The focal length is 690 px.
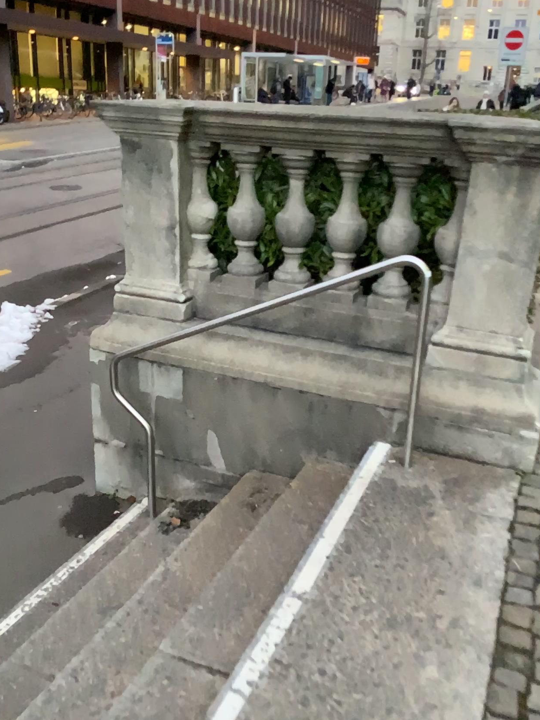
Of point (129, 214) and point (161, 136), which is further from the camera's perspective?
point (129, 214)

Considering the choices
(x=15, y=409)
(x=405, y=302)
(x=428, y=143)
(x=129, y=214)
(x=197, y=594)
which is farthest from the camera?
(x=15, y=409)

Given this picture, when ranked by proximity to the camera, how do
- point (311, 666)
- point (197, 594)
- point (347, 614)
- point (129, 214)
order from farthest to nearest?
1. point (129, 214)
2. point (197, 594)
3. point (347, 614)
4. point (311, 666)

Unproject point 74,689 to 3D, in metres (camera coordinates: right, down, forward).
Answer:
(-0.62, 1.05, 2.21)

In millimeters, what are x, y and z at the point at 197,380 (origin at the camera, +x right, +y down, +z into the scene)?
(-372, 106, 3550)

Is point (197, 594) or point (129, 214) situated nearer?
point (197, 594)

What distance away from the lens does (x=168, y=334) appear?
3.41 metres

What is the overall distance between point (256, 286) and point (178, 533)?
1.28 m

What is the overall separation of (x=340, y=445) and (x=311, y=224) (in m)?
1.09

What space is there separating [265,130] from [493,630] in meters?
2.31

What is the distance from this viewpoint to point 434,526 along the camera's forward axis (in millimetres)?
2546

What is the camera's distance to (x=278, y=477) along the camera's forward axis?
344 centimetres

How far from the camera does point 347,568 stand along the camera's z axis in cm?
232

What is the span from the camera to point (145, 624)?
2.44 m

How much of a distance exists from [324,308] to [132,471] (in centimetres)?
144

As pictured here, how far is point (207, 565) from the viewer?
2.69m

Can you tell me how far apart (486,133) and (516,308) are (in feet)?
2.47

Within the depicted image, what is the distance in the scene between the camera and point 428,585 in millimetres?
2241

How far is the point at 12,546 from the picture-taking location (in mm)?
3541

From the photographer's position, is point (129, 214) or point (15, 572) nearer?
point (15, 572)

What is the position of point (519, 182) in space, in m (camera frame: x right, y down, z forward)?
(1.02, -0.73, 2.80)

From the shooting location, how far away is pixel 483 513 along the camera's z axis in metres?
2.63

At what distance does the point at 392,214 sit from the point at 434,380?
791mm
